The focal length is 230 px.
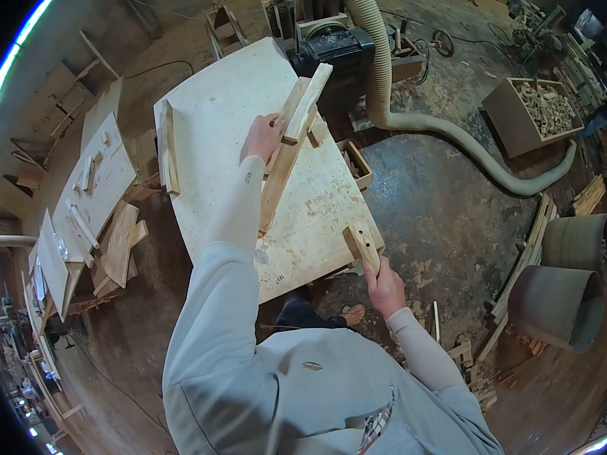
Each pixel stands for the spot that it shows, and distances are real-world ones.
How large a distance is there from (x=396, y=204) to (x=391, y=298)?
114.2cm

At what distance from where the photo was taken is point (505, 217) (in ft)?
4.512

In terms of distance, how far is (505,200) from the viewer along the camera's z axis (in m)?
1.373

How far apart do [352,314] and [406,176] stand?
3.299 ft

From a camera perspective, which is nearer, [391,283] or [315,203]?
[391,283]

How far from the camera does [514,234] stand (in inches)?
52.40

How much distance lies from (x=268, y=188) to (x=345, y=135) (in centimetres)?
100.7

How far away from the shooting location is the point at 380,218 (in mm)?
1507

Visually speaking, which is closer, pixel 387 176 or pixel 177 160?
pixel 177 160

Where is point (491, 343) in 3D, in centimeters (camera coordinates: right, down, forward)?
(140.6, 89.4, 118.2)

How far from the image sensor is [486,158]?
1380mm

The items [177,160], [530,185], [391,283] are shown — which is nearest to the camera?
[391,283]

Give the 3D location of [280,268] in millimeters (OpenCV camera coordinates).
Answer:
(-61, 105, 598)

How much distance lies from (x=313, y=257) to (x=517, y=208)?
195.8cm

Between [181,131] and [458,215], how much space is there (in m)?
1.728

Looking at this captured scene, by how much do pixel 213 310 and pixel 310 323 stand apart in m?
0.508

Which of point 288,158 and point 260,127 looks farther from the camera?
point 288,158

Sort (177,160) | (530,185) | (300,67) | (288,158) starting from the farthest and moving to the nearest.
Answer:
(530,185) → (300,67) → (177,160) → (288,158)

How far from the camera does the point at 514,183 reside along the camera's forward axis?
1.336 metres

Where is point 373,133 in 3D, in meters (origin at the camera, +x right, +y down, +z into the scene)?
(0.483, -0.672, 1.511)

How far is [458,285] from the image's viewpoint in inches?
54.37

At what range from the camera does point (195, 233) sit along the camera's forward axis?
634 mm

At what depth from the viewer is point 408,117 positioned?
4.540 ft
